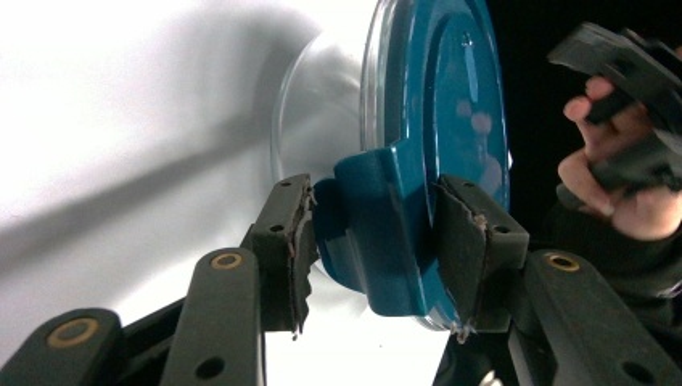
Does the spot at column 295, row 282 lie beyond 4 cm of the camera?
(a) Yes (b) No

a

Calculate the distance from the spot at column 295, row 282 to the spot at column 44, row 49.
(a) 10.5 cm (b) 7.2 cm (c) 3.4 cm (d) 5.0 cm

a

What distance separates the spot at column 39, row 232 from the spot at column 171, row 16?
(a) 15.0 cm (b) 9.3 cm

b

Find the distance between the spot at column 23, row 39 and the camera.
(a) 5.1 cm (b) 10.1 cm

b

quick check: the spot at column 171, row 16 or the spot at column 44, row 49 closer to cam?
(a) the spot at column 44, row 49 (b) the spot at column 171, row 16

a

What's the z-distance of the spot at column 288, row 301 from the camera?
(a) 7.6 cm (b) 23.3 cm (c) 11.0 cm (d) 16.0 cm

a

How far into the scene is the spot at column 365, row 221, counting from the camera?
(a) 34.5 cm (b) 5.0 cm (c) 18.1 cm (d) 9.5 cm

d

